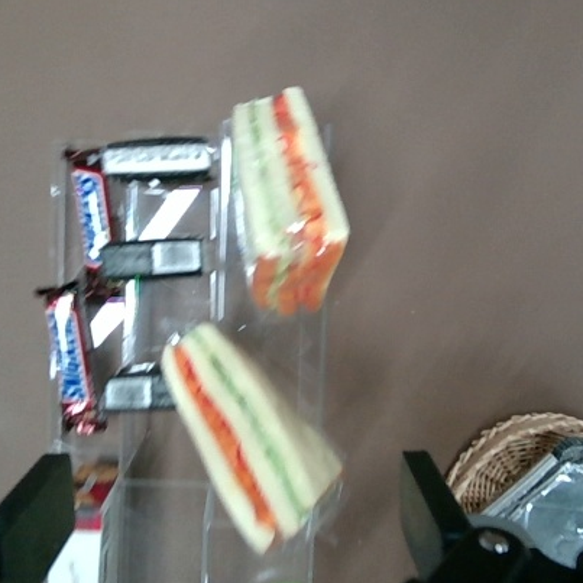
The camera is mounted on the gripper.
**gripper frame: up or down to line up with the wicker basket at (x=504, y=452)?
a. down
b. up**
a

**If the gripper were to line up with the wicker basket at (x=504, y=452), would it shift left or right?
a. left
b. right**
b

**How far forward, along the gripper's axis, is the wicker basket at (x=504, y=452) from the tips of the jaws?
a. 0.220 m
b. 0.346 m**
b

